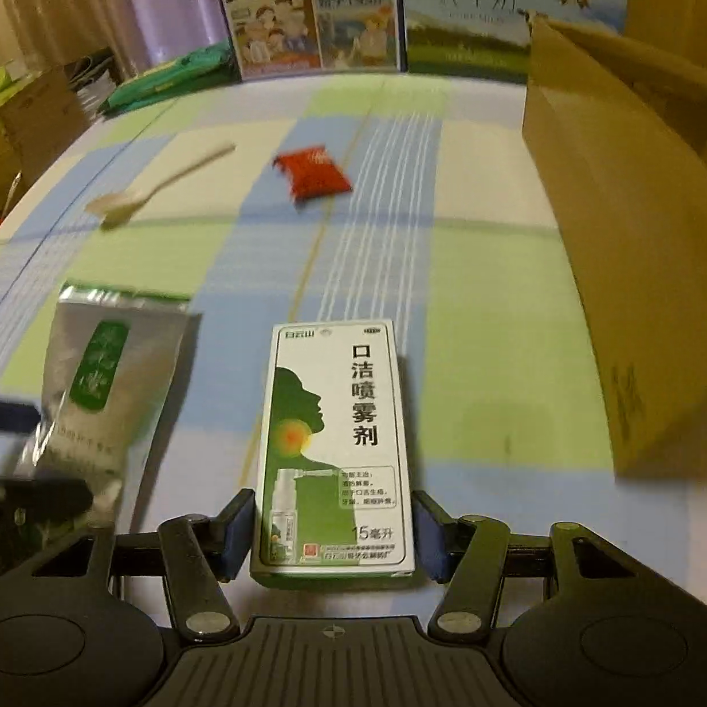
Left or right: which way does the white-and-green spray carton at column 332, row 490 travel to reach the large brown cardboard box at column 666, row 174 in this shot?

right

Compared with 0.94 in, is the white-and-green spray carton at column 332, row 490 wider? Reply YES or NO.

YES

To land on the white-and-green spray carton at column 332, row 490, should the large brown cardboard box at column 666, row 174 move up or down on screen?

down

